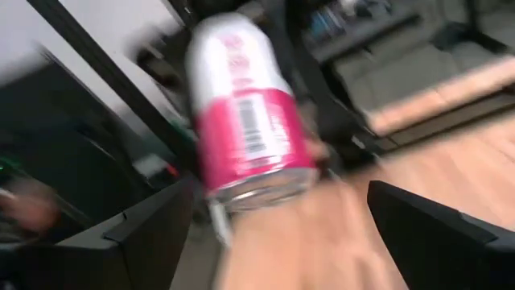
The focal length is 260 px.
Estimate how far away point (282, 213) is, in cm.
65.4
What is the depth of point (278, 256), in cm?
56.2
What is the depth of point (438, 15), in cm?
265.2
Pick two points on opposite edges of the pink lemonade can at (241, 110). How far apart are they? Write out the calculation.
Physical size ≈ 6.1 cm
Opposite edges: (197, 124), (292, 95)
Size in the image = √((292 - 197)² + (124 - 95)²) = 99 px
